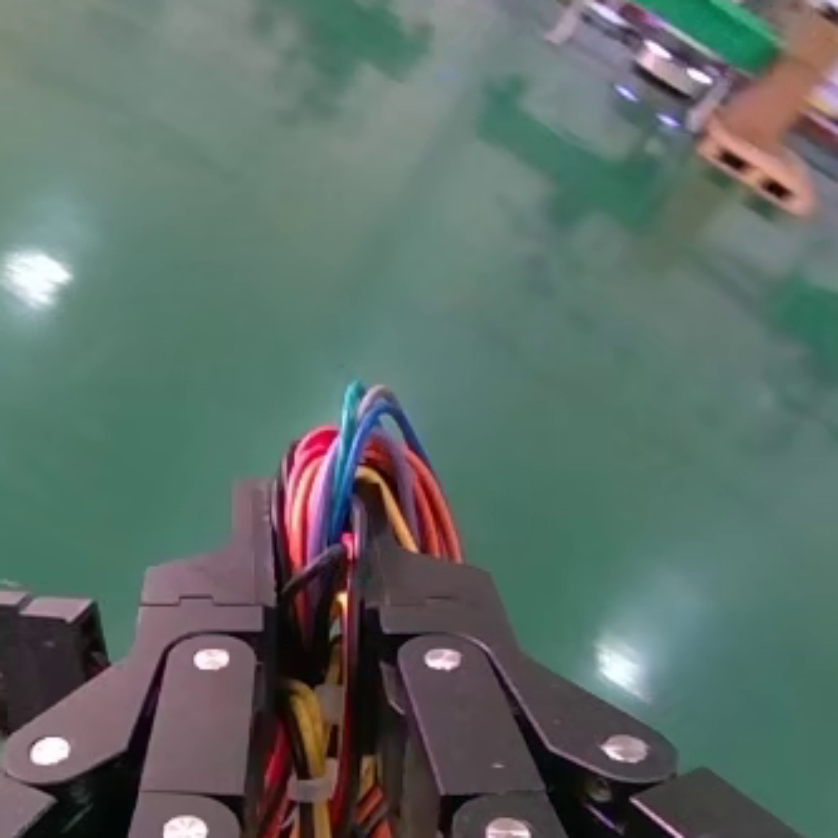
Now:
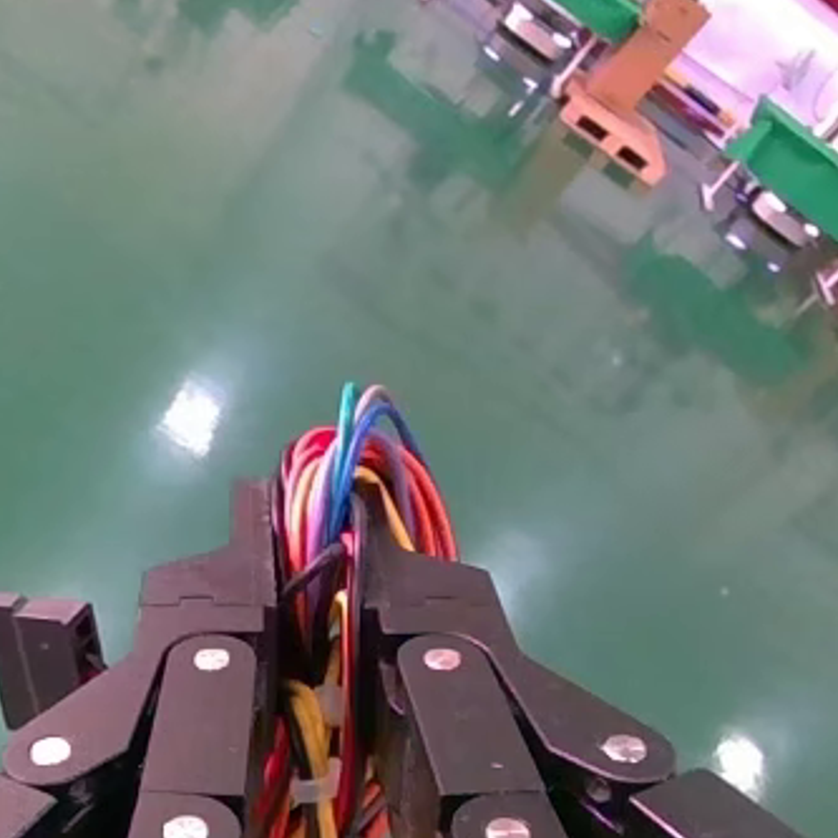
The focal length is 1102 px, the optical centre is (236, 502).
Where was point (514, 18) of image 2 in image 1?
[650, 57]
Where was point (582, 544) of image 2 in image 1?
[728, 575]
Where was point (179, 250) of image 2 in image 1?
[312, 290]
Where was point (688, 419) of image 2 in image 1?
out of view
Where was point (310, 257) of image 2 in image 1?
[442, 296]
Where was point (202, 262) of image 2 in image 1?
[334, 302]
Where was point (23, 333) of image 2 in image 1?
[163, 368]
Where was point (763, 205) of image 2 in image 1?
out of view
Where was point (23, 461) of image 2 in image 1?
[163, 486]
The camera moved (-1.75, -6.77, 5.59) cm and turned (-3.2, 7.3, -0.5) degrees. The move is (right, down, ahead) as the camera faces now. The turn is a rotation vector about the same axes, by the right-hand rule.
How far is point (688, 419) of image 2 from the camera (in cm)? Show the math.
In image 1: out of view, so can't triangulate
Estimated depth ≈ 355.1 cm
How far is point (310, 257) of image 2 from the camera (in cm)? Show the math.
In image 1: (442, 296)
Lens distortion: small
With the camera's turn undone = (442, 296) rotated by (3.2, -7.3, 0.5) degrees = (303, 236)
Parallax in y = 236 - 257 = -21 px
Pixels from centre = 236 - 502 = -266 px
Depth = (focal length · move down - pixels from centre · move ahead) / parallax = (1102 · (-6.77) - (-266) · 5.59) / (-21) = (-7460.54 - (-1486.94)) / (-21) = -5973.6 / (-21) = 284.5 cm
